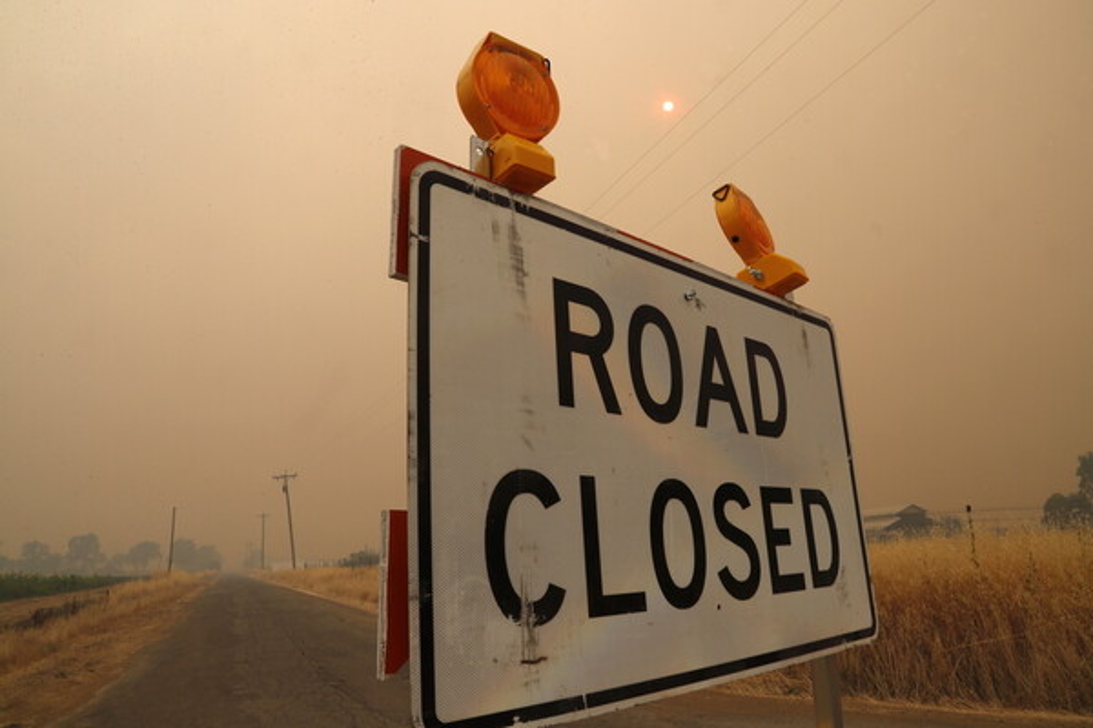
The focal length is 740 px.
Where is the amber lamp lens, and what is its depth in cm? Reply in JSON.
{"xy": [516, 91], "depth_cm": 133.9}
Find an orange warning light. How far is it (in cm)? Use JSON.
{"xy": [510, 111], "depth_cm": 133.5}
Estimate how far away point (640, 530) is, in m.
1.319
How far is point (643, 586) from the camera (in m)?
1.310
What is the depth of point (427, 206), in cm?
128.6
